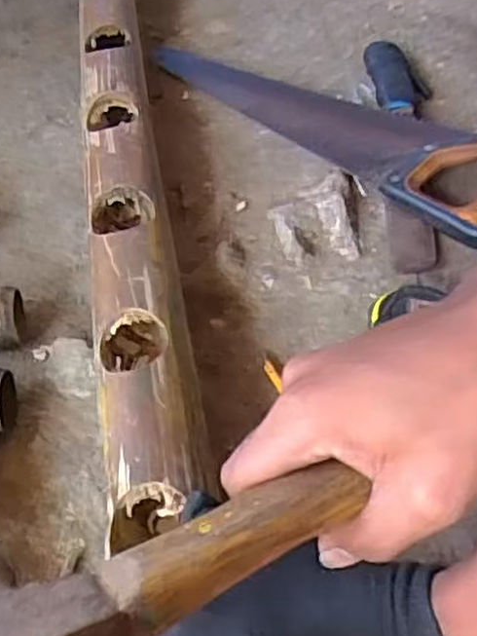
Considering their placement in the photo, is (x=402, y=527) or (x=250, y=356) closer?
(x=402, y=527)

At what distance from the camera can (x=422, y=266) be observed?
703 mm

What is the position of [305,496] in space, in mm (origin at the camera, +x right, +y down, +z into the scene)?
(24, 64, 266)

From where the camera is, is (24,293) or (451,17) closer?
(24,293)

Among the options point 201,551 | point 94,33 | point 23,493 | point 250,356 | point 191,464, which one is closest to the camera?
point 201,551

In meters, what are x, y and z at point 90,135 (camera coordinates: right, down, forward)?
(-0.152, -0.187, 0.708)

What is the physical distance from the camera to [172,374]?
524 mm

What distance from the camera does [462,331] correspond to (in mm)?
266

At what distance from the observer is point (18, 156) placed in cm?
81.8

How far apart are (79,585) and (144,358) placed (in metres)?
0.369

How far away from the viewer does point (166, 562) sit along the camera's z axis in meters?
0.241

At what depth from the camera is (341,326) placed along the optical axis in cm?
66.0

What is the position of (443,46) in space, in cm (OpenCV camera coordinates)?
(27.2, -36.2, 94.8)

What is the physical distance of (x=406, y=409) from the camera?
10.15 inches

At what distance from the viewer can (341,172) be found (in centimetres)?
76.6

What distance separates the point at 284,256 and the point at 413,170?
0.168m

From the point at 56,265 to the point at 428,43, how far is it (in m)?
0.594

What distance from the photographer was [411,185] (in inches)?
28.99

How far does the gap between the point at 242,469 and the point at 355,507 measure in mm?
43

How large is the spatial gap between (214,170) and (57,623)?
24.79 inches

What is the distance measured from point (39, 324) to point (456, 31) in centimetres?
69.9

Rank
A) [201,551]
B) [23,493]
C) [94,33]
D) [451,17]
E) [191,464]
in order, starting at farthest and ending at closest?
[451,17] > [94,33] > [23,493] > [191,464] > [201,551]

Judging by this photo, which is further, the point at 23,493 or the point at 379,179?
the point at 379,179
